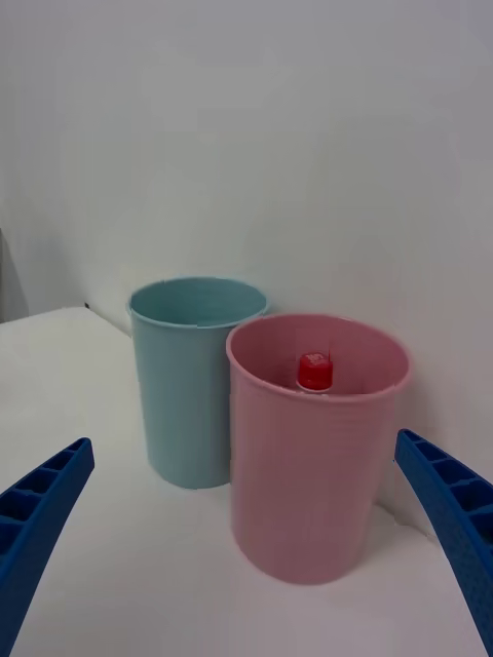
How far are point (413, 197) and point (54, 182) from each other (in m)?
0.86

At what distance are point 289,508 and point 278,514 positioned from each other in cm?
1.4

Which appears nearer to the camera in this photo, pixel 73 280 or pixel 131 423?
pixel 131 423

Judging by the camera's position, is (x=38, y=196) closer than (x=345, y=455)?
No

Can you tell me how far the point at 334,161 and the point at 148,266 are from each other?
421mm

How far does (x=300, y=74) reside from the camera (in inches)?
15.95

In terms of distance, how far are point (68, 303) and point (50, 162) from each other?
1.182ft

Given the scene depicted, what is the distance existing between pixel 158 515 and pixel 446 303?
374 millimetres

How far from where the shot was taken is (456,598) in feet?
1.24

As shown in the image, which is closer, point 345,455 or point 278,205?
point 345,455

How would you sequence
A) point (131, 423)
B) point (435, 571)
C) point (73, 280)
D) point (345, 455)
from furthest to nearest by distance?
1. point (73, 280)
2. point (131, 423)
3. point (435, 571)
4. point (345, 455)

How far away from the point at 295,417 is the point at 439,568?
0.836 ft

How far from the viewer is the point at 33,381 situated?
692mm

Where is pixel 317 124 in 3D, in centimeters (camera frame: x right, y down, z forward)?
(7.6, -21.0, 40.6)

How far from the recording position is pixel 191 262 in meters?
0.63

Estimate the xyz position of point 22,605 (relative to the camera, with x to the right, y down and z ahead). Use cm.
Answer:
(-4.8, 6.0, 8.8)

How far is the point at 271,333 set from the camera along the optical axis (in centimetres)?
42.8

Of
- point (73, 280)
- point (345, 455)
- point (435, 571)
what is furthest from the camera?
point (73, 280)

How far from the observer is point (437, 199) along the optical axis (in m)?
0.34

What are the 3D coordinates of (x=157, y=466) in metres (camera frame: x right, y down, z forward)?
(-0.106, 0.169, 0.503)

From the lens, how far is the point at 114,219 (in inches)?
30.42

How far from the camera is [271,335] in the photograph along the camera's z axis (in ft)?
1.40

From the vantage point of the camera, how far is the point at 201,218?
1.901 ft
